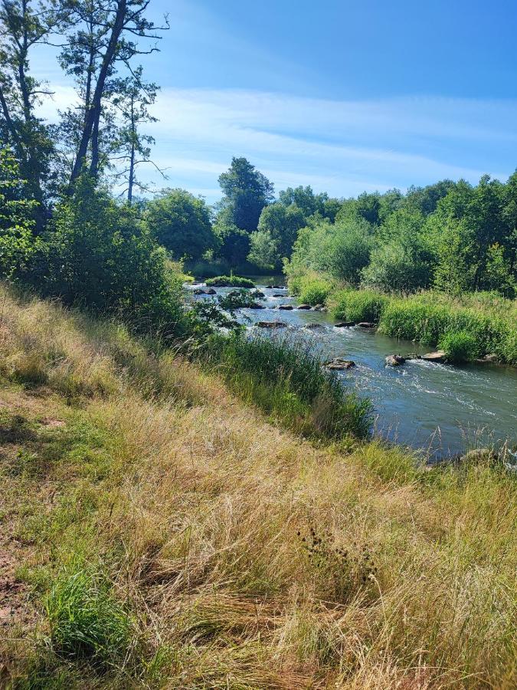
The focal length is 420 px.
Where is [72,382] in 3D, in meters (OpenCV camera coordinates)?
(-2.80, 0.56, 6.32)

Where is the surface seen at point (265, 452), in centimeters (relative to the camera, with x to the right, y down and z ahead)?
(8, 130, 509)

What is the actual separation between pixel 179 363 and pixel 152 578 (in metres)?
6.17

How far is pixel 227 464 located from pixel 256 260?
65.9 m

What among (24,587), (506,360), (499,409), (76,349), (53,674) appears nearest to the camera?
(53,674)

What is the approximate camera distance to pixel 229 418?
6203 millimetres

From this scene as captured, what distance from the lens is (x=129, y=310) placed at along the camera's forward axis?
1198 centimetres

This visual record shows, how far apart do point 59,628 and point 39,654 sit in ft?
0.44

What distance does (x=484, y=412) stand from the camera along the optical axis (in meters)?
11.5

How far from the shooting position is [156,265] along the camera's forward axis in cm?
1263

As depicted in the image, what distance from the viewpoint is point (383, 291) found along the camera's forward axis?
2914 cm

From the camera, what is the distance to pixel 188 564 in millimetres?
2861

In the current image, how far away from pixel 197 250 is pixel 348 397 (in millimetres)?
55361

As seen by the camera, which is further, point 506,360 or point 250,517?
point 506,360

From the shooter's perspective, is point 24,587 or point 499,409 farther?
point 499,409

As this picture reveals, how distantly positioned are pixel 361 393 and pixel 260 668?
10.6 metres

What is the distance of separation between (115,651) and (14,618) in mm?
640

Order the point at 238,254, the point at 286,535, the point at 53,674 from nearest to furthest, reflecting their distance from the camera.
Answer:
the point at 53,674 < the point at 286,535 < the point at 238,254

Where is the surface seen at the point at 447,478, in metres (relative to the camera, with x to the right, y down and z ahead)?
(2.80, 1.97, 6.23)

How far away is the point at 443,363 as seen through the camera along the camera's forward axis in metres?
17.2

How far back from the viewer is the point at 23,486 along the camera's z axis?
3.66 meters

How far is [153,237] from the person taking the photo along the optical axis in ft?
48.3

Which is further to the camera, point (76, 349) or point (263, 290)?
point (263, 290)
